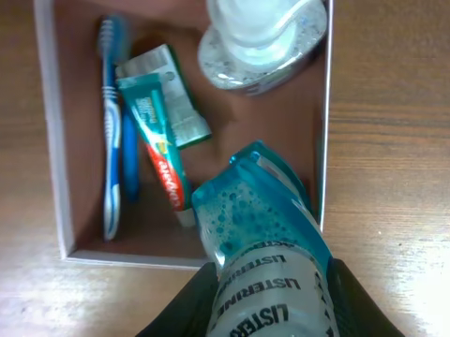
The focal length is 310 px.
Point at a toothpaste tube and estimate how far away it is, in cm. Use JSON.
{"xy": [141, 88], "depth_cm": 23.6}
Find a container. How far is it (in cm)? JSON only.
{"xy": [282, 117], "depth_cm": 28.9}
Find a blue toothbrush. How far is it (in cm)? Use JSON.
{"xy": [113, 50], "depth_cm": 24.4}
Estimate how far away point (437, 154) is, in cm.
28.5
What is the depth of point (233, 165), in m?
0.117
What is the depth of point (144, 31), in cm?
27.8
